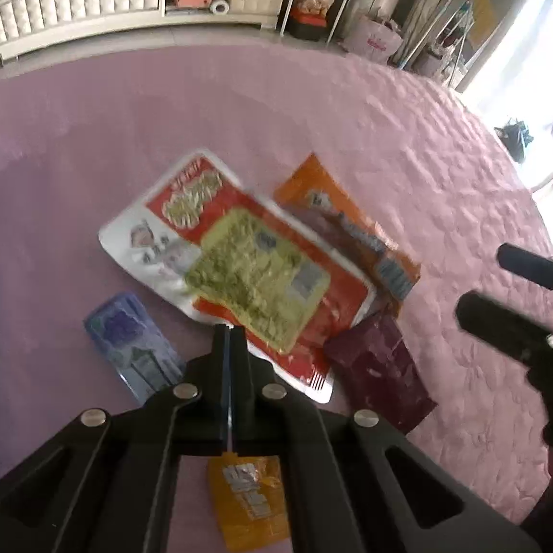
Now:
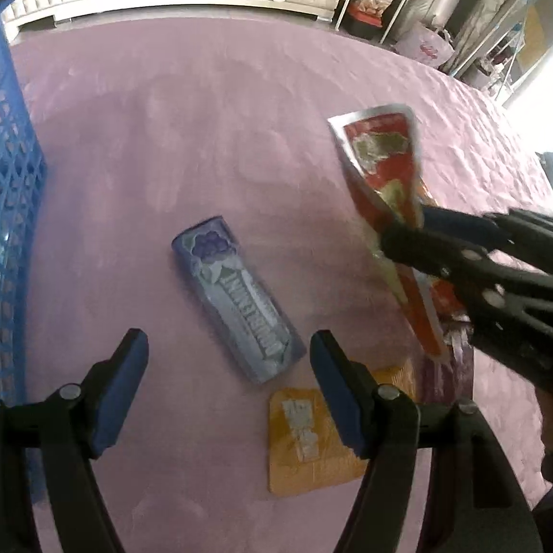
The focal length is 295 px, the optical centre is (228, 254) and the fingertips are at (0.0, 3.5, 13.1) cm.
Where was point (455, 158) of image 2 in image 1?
[406, 161]
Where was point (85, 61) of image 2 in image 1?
[3, 122]
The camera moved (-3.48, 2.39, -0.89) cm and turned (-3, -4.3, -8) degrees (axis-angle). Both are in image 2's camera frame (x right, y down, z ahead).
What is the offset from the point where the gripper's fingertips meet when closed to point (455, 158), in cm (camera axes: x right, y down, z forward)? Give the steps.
Same point in image 1: (406, 161)
Lens distortion: too large to triangulate
Depth ≈ 20.9 cm
Right of the camera ≈ 21.8 cm
Down from the camera ≈ -9.3 cm
From the fingertips = (right, down, depth) - fingertips = (21.8, -9.3, 20.9) - (0.0, 3.5, 13.1) = (21.8, -12.8, 7.8) cm
Between the fingers? no
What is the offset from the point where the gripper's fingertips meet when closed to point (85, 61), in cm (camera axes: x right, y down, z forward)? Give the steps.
Same point in image 1: (3, 122)
Lens distortion: too large to triangulate
Depth ≈ 19.2 cm
Right of the camera ≈ -12.4 cm
Down from the camera ≈ -16.8 cm
From the fingertips = (right, down, depth) - fingertips = (-12.4, -16.8, 19.2) - (0.0, 3.5, 13.1) = (-12.4, -20.3, 6.1) cm
Between the fingers? no
